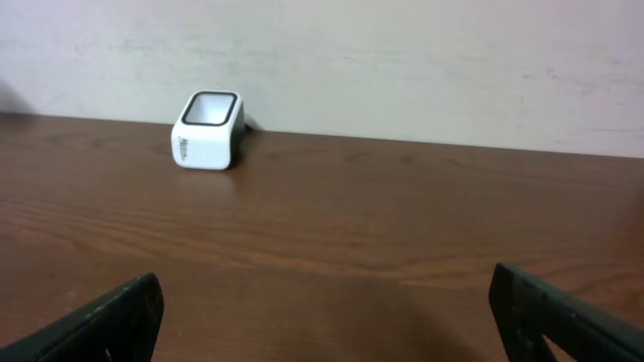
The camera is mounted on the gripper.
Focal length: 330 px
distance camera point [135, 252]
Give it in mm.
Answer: About 335 mm from the camera.
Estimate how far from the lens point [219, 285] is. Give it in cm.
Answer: Somewhere near 30.3 cm.
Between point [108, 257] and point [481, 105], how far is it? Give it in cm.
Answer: Just about 57.6 cm.
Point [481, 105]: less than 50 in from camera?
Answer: Yes
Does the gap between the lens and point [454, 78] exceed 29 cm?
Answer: Yes
